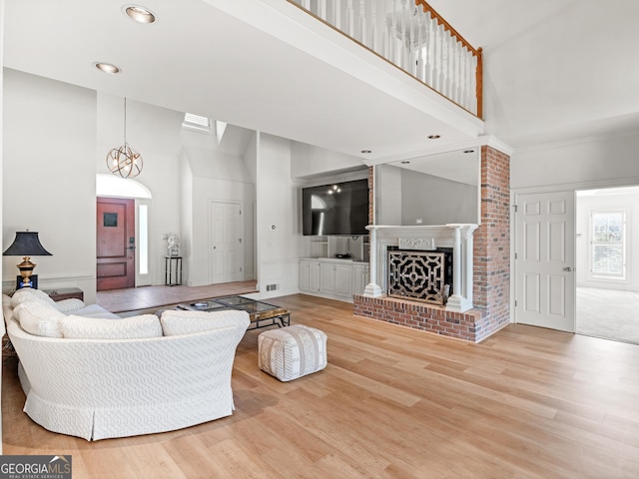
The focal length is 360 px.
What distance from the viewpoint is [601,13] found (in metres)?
3.56

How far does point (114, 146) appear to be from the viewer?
7.21 m

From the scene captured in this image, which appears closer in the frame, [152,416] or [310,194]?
[152,416]

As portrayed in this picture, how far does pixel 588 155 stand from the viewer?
4.49m

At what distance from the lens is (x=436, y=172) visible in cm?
512

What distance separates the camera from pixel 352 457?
208 centimetres

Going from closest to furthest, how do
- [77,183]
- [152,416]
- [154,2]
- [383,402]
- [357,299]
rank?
[154,2]
[152,416]
[383,402]
[77,183]
[357,299]

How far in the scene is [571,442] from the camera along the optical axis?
7.41 feet

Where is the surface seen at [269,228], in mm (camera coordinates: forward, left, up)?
(7074, 999, 228)

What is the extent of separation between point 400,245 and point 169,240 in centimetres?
531

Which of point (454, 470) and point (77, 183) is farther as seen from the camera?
point (77, 183)

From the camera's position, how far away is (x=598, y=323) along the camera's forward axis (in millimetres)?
5133

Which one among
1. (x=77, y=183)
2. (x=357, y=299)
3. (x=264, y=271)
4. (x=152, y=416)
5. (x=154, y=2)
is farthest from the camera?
(x=264, y=271)

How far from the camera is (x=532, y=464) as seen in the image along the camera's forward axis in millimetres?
2041

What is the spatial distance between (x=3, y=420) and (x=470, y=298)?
4.72m

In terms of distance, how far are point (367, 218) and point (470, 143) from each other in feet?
6.89

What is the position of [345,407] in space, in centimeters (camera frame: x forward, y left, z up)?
(267, -20, -126)

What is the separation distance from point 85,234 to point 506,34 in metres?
5.81

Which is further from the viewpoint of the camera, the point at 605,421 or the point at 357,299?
the point at 357,299

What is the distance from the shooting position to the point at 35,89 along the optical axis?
4348 mm

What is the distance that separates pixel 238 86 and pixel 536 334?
4577 millimetres

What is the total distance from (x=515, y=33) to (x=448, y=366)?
3.87 m

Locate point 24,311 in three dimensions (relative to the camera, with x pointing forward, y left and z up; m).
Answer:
(2.44, 2.02, -0.49)
